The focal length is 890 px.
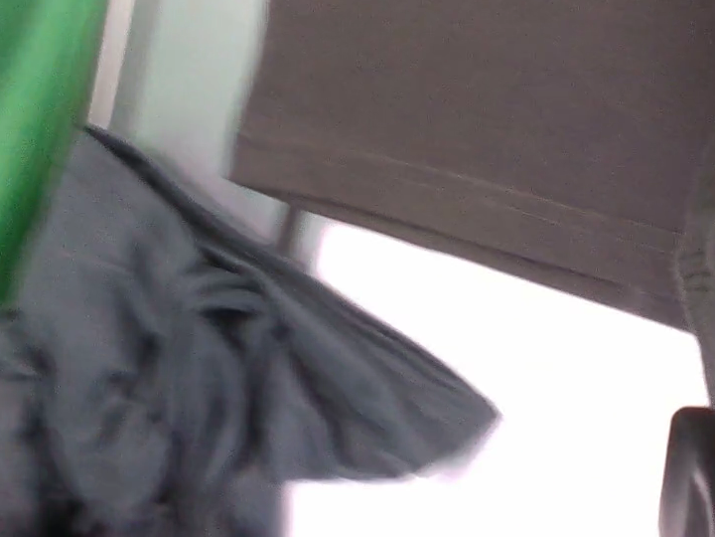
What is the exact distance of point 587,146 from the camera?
29.7 cm

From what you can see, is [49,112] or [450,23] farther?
[49,112]

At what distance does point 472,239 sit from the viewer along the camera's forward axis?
32.0cm

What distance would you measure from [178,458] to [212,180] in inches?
4.33

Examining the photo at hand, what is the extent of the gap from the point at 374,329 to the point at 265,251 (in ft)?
0.169

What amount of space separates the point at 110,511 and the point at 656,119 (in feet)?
0.807

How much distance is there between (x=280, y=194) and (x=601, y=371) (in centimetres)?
13.8

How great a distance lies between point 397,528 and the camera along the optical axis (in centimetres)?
35.7

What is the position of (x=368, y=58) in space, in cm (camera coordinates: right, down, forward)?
(0.4, -7.7, 32.8)

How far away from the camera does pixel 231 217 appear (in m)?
0.360

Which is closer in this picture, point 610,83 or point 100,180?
point 610,83

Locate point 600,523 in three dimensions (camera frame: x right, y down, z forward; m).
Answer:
(0.087, 0.092, 0.320)

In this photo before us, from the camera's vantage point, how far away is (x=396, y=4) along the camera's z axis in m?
0.320

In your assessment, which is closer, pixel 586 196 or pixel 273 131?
pixel 586 196

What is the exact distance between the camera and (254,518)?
359 mm

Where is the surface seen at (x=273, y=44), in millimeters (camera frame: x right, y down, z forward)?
(-32, -86, 345)

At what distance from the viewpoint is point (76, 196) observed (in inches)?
13.70

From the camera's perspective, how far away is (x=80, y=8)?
0.367 m

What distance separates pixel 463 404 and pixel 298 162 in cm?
11.1

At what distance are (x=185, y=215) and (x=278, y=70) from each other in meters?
0.067

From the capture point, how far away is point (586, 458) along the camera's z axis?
0.318 meters
